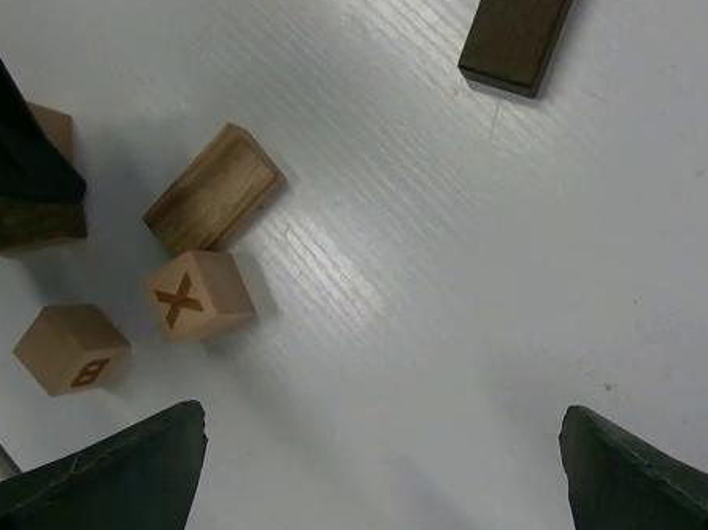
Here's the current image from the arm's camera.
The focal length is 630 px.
**Question:** If I tell you to grab whichever is farther right in the image, which do you take, the dark brown bar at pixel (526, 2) or the tan block at pixel (70, 348)?
**Answer:** the dark brown bar

**Question:** In this photo, which edge of the dark brown bar faces toward the tan block at pixel (70, 348): right or left?
**Answer:** left

**Question:** If you spun the picture half a turn, which of the dark brown bar or the tan block at pixel (70, 348) would sit higher in the frame?
**Answer:** the tan block

